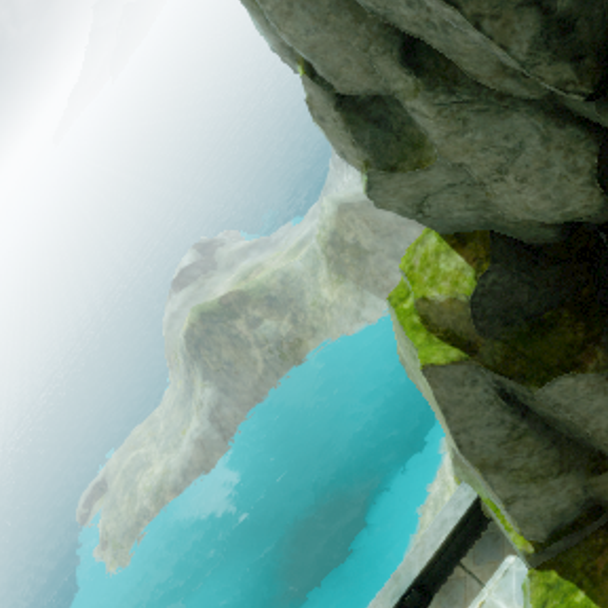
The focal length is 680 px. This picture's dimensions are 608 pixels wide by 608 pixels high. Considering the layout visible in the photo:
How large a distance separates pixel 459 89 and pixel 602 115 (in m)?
1.77

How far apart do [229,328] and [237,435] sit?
8.49 meters

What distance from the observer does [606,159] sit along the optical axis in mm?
9973

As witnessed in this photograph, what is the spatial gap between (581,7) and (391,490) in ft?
110

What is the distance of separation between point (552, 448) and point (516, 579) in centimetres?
397

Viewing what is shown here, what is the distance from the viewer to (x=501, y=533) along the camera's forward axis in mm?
17358

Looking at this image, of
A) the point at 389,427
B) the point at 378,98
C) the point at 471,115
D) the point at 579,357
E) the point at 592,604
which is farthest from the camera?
the point at 389,427

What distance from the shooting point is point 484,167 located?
10.6m

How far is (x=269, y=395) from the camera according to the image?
52.5 m

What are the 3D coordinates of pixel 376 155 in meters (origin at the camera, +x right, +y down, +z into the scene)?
(1.12, -2.41, 11.35)

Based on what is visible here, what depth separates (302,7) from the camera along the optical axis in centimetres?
917

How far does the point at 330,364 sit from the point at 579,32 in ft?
141

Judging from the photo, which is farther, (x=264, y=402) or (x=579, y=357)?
(x=264, y=402)

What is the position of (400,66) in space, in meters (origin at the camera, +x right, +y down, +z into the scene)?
(1.23, -3.20, 9.46)

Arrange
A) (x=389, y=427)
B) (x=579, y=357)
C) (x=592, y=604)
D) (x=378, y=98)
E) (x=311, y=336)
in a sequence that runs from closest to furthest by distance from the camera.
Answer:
(x=378, y=98), (x=579, y=357), (x=592, y=604), (x=389, y=427), (x=311, y=336)

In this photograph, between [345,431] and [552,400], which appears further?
[345,431]

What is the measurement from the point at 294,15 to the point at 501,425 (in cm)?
894

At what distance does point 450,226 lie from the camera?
13558 millimetres

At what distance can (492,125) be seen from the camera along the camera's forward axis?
983 cm

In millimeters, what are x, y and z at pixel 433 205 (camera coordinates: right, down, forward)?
(2272, -1763, 12746)

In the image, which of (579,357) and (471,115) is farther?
(579,357)

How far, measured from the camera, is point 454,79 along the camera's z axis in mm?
9444

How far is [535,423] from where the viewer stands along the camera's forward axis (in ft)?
46.7
